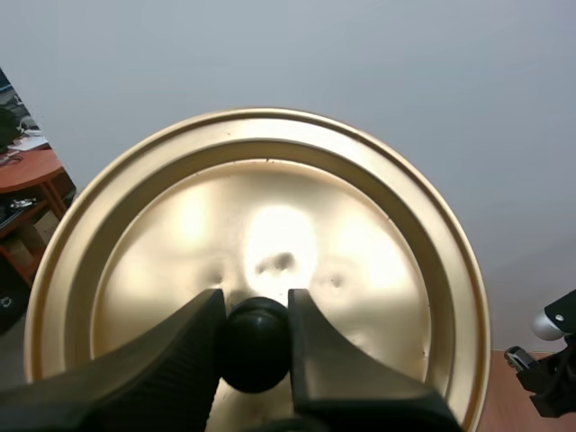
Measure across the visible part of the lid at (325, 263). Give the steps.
Physical size ≈ 17.1 cm
Endpoints: (55, 233), (482, 281)
Size in the image = √((482 − 55)² + (281 − 233)²) = 430 px
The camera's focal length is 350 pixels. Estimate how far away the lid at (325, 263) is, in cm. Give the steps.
Depth = focal length × physical size / size in the image = 350 × 17.1 / 430 = 13.9 cm
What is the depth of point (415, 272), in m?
0.147
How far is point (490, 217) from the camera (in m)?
0.450
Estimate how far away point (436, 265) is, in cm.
14.2
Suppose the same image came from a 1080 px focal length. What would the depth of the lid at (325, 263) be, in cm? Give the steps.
Depth = focal length × physical size / size in the image = 1080 × 17.1 / 430 = 42.9 cm
